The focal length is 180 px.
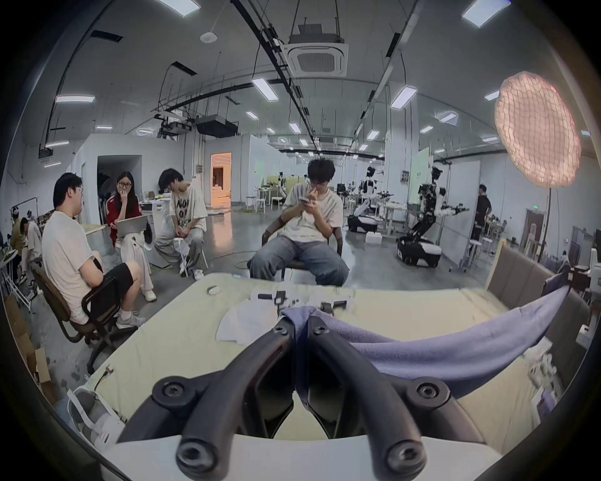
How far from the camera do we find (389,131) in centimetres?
462.1

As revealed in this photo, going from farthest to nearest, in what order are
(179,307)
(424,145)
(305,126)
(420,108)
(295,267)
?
(305,126) > (424,145) > (420,108) > (295,267) > (179,307)

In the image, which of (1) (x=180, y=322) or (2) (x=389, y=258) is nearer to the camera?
(1) (x=180, y=322)

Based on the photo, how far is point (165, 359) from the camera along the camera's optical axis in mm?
392

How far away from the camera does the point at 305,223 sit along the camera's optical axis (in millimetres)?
1387

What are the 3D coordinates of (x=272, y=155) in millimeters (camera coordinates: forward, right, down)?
(6990, -1218, -3660)

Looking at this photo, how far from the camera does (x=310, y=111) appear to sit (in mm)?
5961

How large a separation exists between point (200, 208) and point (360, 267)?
6.931 feet

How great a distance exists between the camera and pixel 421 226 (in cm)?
227.6

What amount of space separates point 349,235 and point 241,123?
618.1 cm

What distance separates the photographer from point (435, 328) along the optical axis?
0.585 metres

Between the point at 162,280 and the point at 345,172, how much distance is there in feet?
22.445

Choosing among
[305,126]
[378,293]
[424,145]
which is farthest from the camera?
[305,126]

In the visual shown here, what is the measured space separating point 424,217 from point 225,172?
22.879ft

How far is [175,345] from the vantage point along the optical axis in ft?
1.514

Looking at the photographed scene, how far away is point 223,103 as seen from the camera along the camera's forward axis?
494.2cm

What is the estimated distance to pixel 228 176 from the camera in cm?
657.8

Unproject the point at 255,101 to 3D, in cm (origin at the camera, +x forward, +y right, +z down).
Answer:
(519.9, -169.2, -523.7)

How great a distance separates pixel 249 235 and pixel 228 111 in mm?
5474

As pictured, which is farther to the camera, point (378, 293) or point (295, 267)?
point (295, 267)

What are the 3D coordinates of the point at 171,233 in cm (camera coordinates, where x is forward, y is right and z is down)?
(163.4, -143.2, -8.6)

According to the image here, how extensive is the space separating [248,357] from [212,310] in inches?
30.29

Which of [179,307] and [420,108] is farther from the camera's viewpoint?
[420,108]
